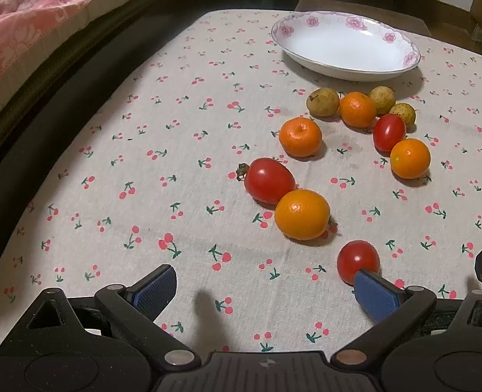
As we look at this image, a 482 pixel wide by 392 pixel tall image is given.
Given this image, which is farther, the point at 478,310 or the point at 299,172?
the point at 299,172

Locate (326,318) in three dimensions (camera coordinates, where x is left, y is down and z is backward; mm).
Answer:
(-51, 74, -161)

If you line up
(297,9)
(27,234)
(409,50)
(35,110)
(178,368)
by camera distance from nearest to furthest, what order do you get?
(178,368) < (27,234) < (35,110) < (409,50) < (297,9)

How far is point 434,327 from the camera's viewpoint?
76 mm

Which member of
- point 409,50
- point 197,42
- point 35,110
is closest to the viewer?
point 35,110

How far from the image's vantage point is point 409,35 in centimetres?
36.3

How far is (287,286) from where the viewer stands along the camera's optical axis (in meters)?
0.175

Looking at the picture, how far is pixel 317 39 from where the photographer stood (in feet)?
1.136

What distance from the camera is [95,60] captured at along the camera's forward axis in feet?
0.968

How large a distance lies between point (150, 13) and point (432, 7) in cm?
147.3

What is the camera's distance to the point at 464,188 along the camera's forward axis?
0.200 metres

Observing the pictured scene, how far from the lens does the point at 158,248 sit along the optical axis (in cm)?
19.9

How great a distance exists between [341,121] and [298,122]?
0.060 meters

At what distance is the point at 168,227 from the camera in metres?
0.208

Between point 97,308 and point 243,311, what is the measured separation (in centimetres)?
10.2

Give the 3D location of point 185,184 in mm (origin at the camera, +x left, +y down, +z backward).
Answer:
(44, -10, -230)

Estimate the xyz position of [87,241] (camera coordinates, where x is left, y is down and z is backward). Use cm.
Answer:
(12.2, 3.5, -20.6)

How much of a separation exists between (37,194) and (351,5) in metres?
0.648

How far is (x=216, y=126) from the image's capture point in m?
0.267

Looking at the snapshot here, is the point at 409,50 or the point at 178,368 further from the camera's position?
the point at 409,50

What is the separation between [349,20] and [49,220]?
44.9cm

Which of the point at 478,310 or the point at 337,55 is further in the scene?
the point at 337,55

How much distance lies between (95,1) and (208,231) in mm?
305
